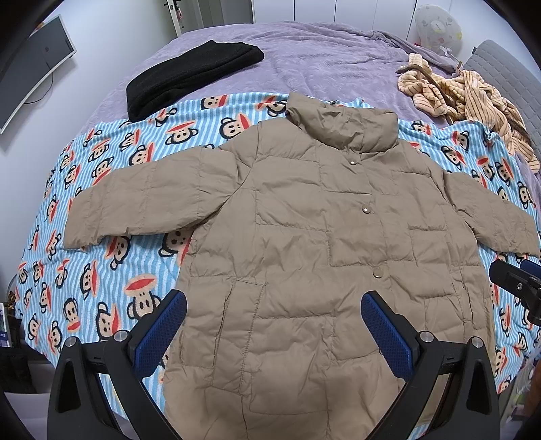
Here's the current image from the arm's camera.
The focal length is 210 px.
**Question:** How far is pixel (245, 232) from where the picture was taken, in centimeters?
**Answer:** 27.9 centimeters.

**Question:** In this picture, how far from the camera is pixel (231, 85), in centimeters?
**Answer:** 48.0 centimeters.

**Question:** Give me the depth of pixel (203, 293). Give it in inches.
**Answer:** 9.9 inches.

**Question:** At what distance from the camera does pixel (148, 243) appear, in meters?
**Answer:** 0.304 meters.

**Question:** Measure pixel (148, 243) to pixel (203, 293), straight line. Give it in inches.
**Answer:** 5.6 inches.

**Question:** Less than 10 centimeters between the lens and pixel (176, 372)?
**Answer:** No.

